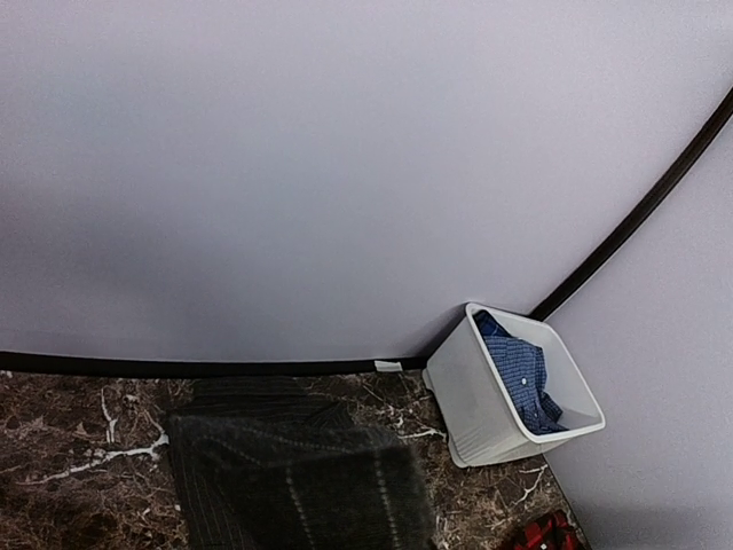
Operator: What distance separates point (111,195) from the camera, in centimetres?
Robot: Close to 29.3 centimetres.
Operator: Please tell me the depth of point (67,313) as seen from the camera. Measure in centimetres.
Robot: Roughly 36.3 centimetres from the viewpoint.
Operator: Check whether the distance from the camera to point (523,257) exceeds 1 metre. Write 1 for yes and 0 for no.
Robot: 0
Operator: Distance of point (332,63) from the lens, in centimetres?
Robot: It's about 28.6 centimetres away.
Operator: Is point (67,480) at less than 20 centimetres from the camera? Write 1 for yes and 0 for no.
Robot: 0
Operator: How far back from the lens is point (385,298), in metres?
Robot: It's roughly 0.582 metres from the lens.
